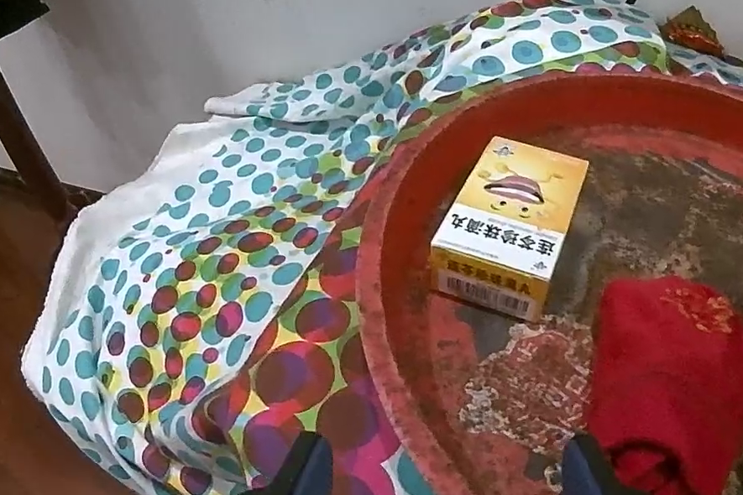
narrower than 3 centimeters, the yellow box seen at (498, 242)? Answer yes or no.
no

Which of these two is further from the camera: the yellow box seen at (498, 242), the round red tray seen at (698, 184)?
the round red tray

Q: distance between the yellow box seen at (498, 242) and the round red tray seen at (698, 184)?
around 15.6 centimeters

